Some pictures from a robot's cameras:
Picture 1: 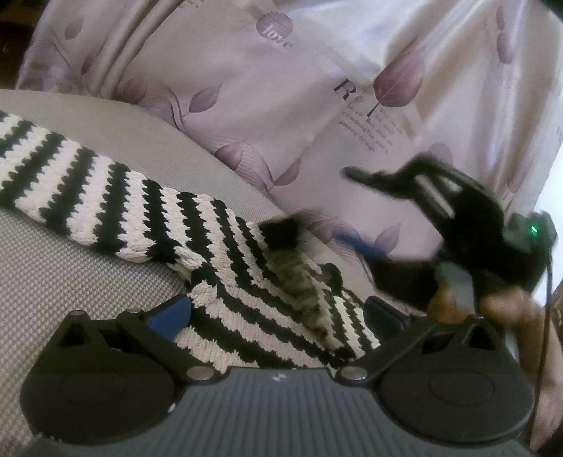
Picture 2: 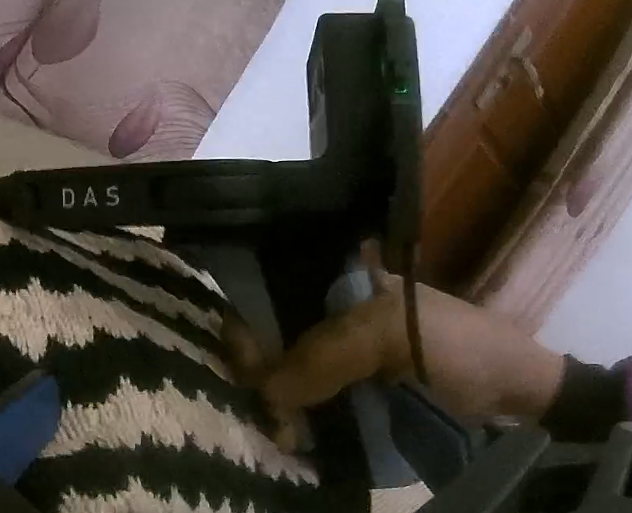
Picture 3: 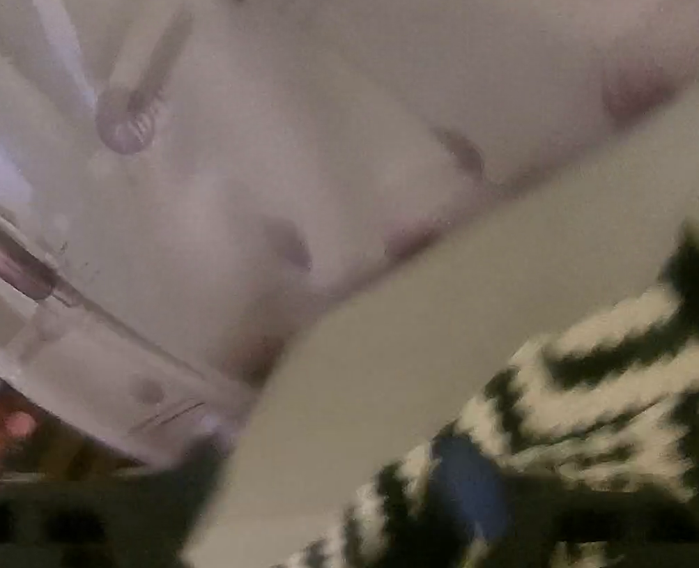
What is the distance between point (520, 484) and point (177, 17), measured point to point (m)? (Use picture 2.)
Somewhere around 0.515 m.

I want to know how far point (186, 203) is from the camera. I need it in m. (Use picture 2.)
0.176 m or so.

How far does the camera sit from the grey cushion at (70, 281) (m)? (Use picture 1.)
Close to 0.110 m.

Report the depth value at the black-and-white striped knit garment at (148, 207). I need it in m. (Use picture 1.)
About 0.212 m from the camera.

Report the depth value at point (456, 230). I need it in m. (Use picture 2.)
Depth: 1.252 m.

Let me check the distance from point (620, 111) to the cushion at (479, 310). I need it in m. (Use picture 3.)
About 0.178 m.

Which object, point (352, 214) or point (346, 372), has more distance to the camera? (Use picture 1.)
It would be point (352, 214).

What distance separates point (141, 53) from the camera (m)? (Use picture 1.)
Point (141, 53) sits about 0.397 m away.

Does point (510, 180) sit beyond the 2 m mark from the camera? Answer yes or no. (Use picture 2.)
no

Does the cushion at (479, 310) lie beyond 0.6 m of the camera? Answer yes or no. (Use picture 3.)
no

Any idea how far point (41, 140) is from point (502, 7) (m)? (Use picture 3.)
Estimated: 0.472 m.

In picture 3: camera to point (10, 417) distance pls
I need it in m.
That's 0.918 m.

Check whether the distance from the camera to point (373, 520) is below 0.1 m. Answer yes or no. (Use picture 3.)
no

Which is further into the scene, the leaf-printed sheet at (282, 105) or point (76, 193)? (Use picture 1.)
It's the leaf-printed sheet at (282, 105).

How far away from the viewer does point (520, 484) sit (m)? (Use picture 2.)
0.081 m from the camera.

